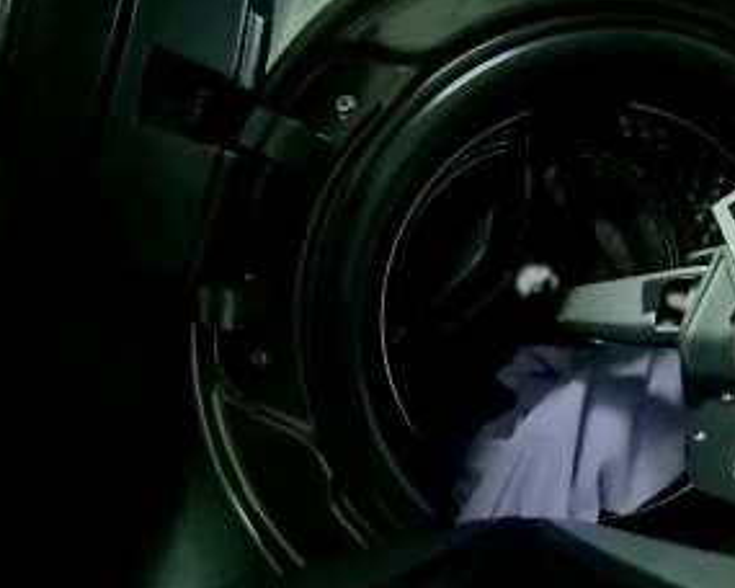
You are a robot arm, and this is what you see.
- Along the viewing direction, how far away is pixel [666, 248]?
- 52.0 centimetres or so.
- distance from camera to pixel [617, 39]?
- It's roughly 15.0 centimetres from the lens.
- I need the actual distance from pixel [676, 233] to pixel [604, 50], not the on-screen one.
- Best guess: 52.5 centimetres.
